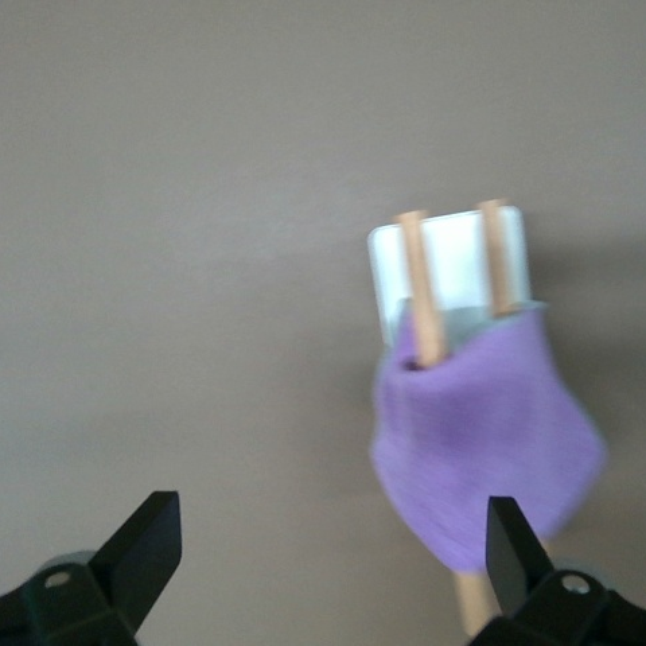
Query: can u tell if the towel at (485, 446) is left or right of gripper
Tell me briefly.
Result: right
Query: How far would my fingertips travel in a straight line to get to the rack at (451, 257)? I need it in millimetres. Tell me briefly.
Result: approx 259 millimeters
Query: Camera-to-towel at (485, 446) range? I need it in millimetres. Tell me briefly.
Result: Roughly 278 millimeters from the viewpoint.
